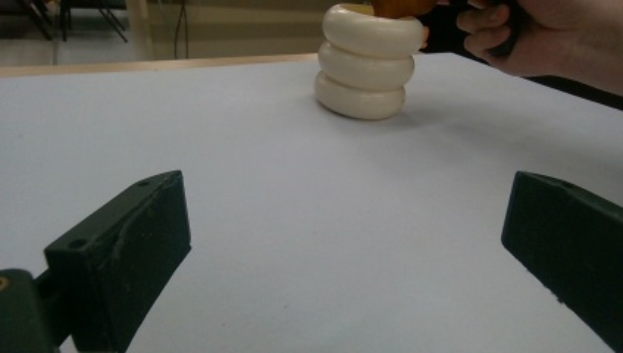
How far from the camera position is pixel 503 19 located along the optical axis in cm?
29.0

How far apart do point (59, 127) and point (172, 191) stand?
250mm

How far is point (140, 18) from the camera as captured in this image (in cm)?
141.1

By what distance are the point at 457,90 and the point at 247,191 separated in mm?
392

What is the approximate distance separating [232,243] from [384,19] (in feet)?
0.79

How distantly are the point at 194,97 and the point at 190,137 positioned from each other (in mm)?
82

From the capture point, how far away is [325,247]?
0.630 feet

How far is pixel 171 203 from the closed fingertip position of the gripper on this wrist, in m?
0.06

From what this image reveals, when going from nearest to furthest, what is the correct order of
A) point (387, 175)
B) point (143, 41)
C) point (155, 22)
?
point (387, 175) → point (155, 22) → point (143, 41)

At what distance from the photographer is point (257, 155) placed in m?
0.27

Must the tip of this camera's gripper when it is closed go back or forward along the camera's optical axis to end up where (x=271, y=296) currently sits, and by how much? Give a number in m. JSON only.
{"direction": "forward", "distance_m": 0.049}

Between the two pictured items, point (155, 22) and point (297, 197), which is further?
point (155, 22)

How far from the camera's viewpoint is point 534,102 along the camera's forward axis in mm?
475

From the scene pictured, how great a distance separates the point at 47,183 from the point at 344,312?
20.5 cm

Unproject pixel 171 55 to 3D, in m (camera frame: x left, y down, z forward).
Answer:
(0.645, -0.558, 1.456)

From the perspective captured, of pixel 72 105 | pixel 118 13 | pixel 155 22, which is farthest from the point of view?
pixel 118 13

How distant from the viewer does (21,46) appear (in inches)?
94.95

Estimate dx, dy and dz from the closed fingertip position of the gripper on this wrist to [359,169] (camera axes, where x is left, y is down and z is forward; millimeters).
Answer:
(-30, -8, 156)

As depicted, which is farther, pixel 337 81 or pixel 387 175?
pixel 337 81

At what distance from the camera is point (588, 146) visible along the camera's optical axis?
370 mm

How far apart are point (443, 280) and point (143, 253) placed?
166 mm

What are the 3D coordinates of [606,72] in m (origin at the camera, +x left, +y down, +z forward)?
(-0.259, -0.092, 0.279)

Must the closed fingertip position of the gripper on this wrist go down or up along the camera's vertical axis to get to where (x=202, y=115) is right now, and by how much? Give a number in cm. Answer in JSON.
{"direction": "up", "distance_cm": 6.1}

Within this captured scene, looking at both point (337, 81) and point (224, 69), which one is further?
point (224, 69)

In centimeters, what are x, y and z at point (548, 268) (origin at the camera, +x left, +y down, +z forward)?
(-5.8, 2.2, 7.8)

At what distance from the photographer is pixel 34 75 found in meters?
0.36

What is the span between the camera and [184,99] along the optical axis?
1.087 ft
